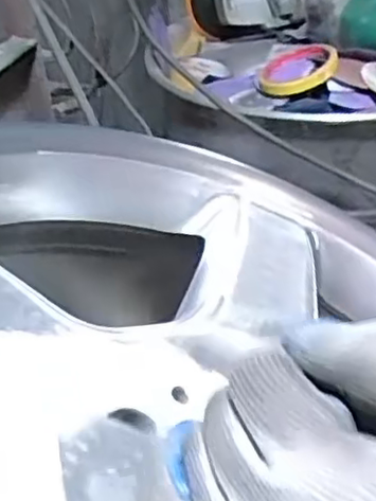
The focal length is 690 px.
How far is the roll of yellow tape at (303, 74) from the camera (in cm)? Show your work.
Endpoints: (258, 86), (339, 57)
Real size ≈ 10.0 cm
Size in pixels = √((339 - 258)² + (86 - 57)²) = 86 px
Depth = focal length · real size / size in pixels = 690 · 10.0 / 86 = 80.2 cm
